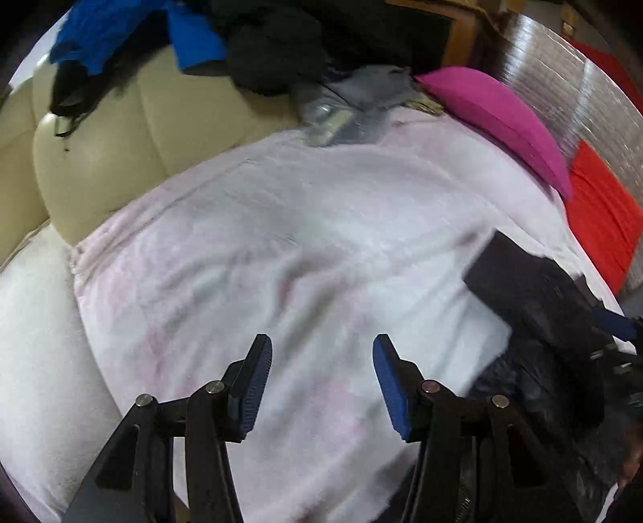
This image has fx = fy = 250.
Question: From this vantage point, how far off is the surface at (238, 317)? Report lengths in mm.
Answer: roughly 182 mm

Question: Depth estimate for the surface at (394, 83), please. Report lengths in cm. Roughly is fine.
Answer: roughly 38 cm

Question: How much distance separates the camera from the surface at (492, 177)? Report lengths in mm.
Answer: roughly 301 mm

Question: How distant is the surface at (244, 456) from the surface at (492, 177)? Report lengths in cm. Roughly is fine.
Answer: roughly 46 cm

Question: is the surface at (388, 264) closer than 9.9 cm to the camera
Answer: no

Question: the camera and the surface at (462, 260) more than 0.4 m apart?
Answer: no

